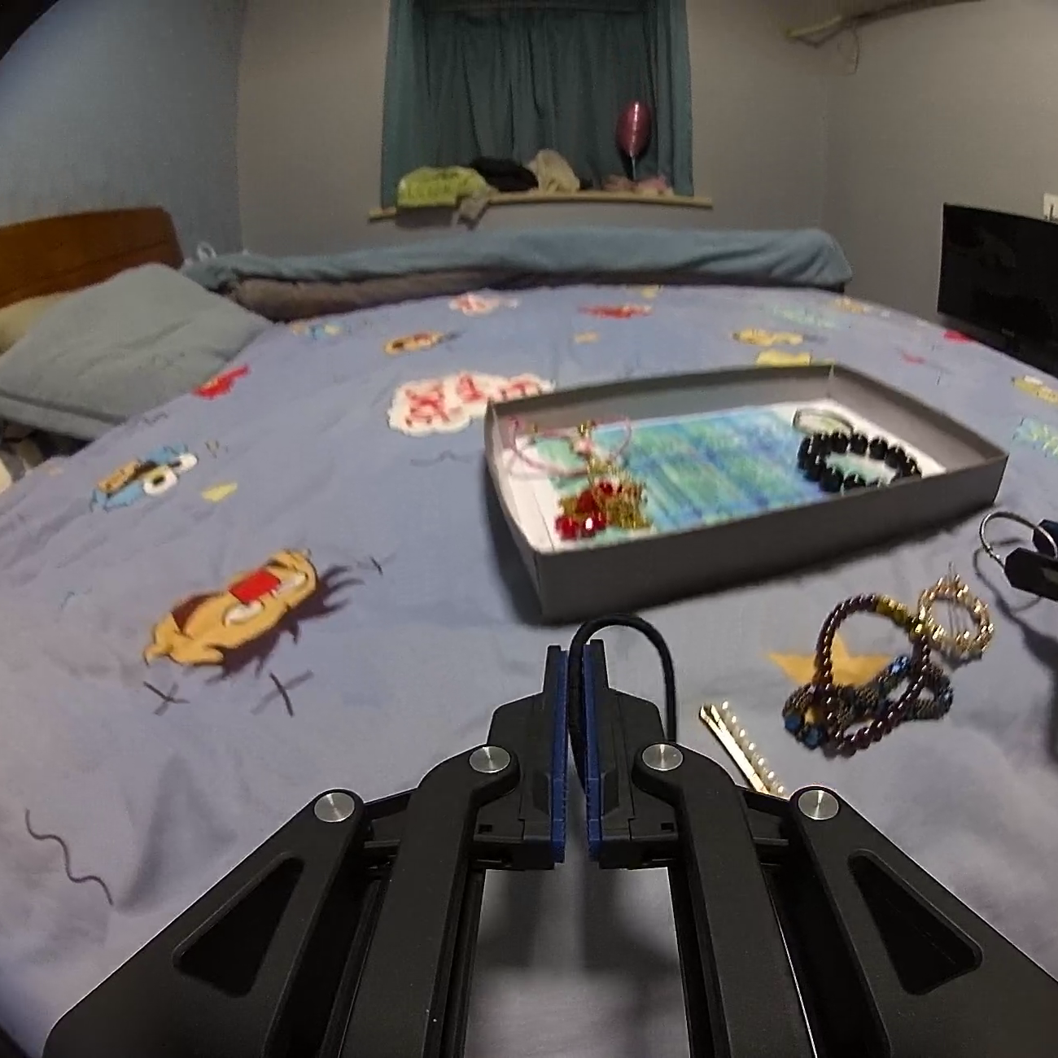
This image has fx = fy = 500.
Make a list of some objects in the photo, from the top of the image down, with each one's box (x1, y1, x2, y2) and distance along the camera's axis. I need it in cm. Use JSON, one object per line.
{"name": "gray box", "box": [485, 363, 1008, 623], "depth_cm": 18.1}
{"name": "red gold jewelry", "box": [510, 421, 651, 541], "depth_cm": 25.8}
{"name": "black bead bracelet", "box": [798, 431, 922, 493], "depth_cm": 29.0}

